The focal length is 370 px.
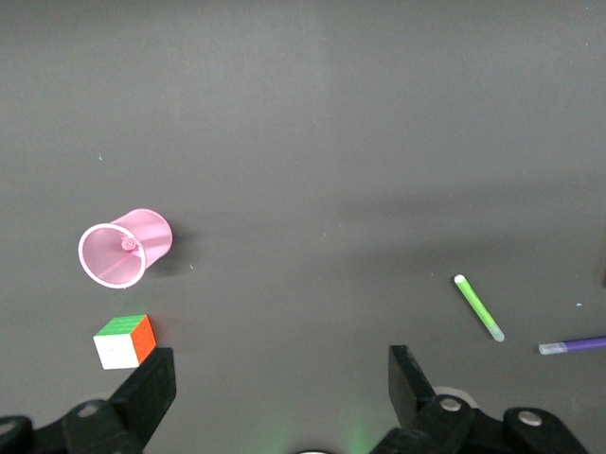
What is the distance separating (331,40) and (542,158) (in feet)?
1.068

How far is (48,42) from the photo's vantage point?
0.492 metres

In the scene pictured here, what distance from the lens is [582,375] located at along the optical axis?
1.946 ft

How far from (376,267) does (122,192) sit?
1.311ft

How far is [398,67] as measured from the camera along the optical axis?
47.5cm

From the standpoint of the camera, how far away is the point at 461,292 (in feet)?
1.848

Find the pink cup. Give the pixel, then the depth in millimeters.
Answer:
(142, 241), 480 millimeters

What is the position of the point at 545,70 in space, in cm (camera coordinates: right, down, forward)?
(30.7, -20.6, 46.5)

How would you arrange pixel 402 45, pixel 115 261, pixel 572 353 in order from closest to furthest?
pixel 402 45, pixel 115 261, pixel 572 353

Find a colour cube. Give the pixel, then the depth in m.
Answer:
(124, 340), 0.554 m

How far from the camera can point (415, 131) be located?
1.632ft

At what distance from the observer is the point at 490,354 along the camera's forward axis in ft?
1.942

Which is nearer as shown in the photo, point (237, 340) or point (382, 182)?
point (382, 182)

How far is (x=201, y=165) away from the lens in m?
0.530

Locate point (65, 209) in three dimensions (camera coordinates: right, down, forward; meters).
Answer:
(-0.372, -0.033, 0.563)

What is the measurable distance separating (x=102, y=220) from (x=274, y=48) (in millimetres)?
363

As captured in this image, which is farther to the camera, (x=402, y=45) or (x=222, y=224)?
(x=222, y=224)

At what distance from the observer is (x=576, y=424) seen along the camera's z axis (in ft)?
2.038

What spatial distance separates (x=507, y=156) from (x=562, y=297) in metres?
0.241
